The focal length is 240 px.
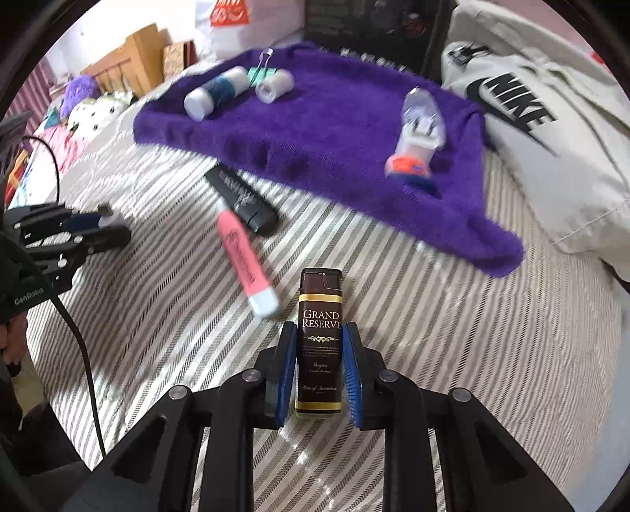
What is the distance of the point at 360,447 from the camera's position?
0.10 metres

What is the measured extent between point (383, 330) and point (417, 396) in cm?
6.7

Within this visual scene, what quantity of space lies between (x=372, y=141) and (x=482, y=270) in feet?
0.46

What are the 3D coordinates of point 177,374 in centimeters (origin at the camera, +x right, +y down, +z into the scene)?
(-8.5, 6.4, 11.6)

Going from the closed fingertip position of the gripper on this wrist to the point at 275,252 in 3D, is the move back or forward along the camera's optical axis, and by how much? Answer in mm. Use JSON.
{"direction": "forward", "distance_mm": 22}

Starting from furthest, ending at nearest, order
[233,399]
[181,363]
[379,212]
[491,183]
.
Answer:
[491,183]
[379,212]
[181,363]
[233,399]

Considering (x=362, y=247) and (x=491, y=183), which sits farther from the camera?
(x=491, y=183)

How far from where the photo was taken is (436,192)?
0.17 m

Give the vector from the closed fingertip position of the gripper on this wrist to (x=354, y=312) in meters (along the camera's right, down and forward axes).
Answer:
(0.018, -0.011, 0.008)

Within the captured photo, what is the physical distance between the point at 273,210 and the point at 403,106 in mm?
181

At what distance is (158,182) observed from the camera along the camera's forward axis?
0.580 feet

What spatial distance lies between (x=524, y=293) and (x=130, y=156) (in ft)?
1.38

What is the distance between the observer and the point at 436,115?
16.2cm

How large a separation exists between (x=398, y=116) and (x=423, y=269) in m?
0.17

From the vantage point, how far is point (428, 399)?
0.225ft

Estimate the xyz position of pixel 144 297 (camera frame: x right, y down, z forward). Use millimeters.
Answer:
(-120, 20, 133)

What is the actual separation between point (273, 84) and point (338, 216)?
0.566 ft

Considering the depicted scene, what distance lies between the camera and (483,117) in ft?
0.61

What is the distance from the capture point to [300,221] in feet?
0.53

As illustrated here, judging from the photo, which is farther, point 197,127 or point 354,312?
point 197,127

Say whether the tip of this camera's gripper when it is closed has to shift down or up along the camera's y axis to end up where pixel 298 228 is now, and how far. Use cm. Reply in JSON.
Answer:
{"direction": "up", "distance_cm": 6.2}

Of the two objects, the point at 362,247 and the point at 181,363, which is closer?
the point at 181,363

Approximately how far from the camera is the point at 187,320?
0.13 metres

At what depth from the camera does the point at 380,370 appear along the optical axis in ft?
0.27

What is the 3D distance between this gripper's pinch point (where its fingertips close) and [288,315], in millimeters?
22

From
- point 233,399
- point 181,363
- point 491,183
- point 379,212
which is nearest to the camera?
point 233,399

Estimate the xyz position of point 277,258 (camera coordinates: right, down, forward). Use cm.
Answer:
(-2.6, -0.6, 14.9)
